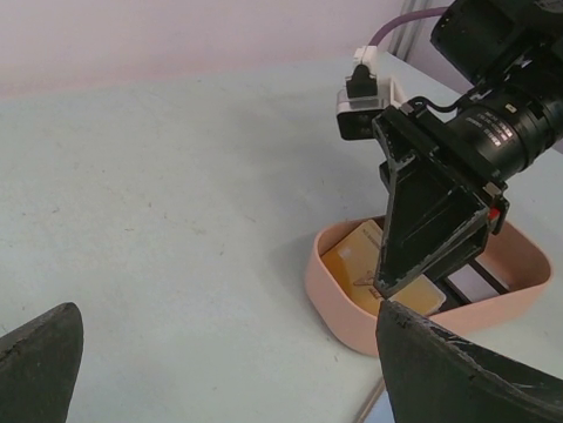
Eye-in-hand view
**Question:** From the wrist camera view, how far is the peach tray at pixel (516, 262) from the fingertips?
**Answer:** approx. 13.7 in

